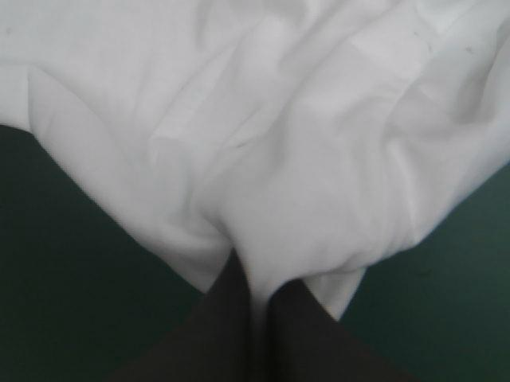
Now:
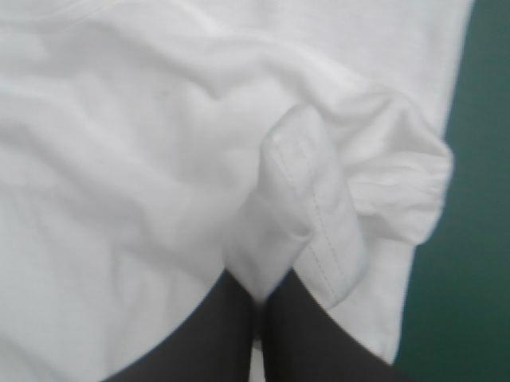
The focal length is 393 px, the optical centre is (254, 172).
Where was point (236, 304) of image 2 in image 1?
on the gripper
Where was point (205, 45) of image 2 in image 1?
out of view
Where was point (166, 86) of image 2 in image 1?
out of view
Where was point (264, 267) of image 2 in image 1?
moved
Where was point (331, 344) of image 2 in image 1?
on the gripper
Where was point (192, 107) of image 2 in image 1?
out of view
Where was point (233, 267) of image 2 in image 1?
on the gripper
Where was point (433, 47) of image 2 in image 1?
out of view
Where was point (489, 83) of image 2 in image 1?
out of view
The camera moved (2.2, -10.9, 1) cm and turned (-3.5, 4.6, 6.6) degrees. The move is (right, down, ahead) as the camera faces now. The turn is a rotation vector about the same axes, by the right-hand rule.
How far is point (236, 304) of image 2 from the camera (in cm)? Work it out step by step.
In image 1: it moves with the camera, so can't triangulate
Depth ≈ 8.6 cm
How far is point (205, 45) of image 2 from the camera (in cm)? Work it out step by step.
In image 1: out of view, so can't triangulate
Depth ≈ 19.2 cm
